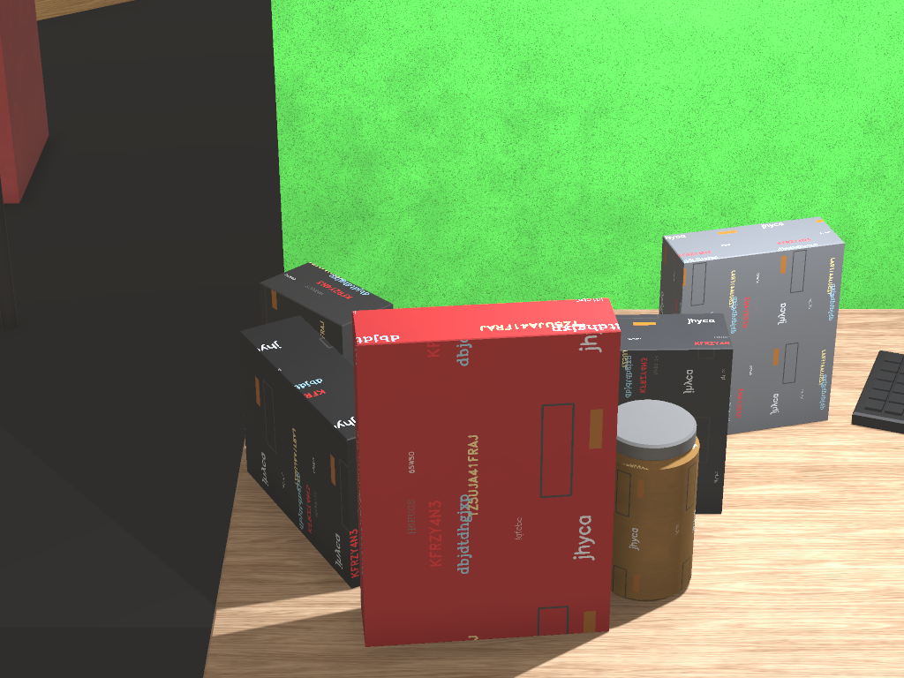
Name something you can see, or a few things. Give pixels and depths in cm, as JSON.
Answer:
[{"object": "jar", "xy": [653, 500], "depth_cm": 169.1}]

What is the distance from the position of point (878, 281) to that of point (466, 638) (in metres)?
1.01

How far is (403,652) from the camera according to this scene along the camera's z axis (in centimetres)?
168.8

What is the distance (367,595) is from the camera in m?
1.67

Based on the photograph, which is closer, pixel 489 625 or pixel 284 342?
pixel 489 625

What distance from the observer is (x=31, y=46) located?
4.22 meters

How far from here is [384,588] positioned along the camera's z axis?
5.471 ft

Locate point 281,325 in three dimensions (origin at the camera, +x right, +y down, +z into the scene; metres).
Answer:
(-0.151, -0.012, 1.859)

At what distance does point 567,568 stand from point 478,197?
2.844 feet

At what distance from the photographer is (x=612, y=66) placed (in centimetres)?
238.7

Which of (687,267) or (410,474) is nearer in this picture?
(410,474)

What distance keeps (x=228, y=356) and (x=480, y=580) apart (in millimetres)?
1958

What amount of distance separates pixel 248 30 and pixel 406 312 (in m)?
3.43

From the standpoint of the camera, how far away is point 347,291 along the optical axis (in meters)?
2.07

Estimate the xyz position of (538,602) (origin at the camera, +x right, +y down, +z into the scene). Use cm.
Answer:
(7.0, 21.1, 169.0)

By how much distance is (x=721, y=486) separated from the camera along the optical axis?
1.84m

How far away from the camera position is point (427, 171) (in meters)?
2.45

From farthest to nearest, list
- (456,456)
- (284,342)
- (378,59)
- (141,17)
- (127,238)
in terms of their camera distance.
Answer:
(141,17) > (127,238) > (378,59) > (284,342) > (456,456)
